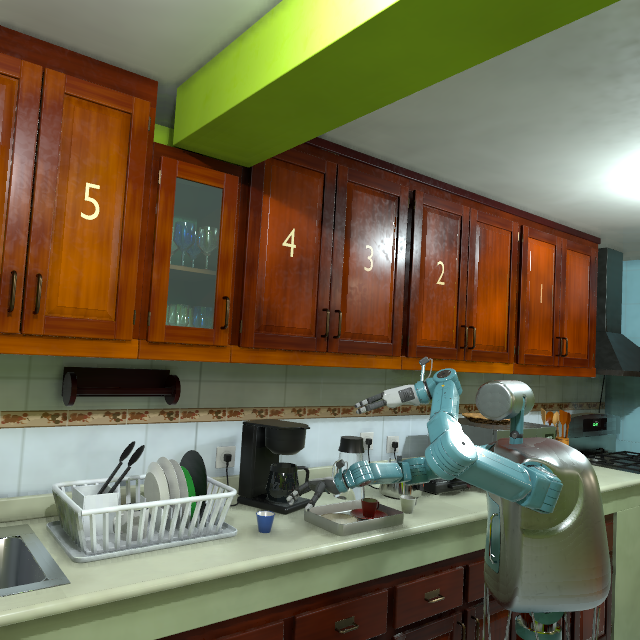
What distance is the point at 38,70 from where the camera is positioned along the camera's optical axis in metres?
1.513

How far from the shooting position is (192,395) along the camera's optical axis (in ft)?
7.026

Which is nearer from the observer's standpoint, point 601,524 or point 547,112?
point 601,524

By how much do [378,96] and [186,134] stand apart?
63.8 cm

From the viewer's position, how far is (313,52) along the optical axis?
118.2 cm

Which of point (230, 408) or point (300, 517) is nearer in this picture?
point (300, 517)

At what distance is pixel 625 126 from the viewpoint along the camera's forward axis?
187.4cm

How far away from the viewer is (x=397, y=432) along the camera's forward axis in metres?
2.822

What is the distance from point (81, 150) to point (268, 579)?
4.393 feet

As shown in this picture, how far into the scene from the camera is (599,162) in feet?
7.256

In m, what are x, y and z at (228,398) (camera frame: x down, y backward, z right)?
(0.315, -2.237, -0.367)

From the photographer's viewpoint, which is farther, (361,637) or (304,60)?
(361,637)

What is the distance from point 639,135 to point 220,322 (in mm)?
1583

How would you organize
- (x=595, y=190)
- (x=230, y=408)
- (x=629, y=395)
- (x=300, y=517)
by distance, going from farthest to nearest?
(x=629, y=395) > (x=595, y=190) > (x=230, y=408) > (x=300, y=517)

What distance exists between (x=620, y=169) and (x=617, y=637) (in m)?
2.393

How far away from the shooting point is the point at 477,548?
7.246ft

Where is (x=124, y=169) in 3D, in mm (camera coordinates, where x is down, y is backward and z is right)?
(-449, -1662, -583)

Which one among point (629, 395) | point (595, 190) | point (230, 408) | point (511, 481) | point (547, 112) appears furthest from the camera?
point (629, 395)

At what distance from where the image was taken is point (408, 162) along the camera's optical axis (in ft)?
7.654

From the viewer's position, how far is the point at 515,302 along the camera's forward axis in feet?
9.453

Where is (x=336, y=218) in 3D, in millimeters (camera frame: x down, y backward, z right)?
(-392, -2151, 64)

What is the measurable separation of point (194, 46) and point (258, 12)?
25.8cm

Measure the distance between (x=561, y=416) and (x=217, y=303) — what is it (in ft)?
8.137
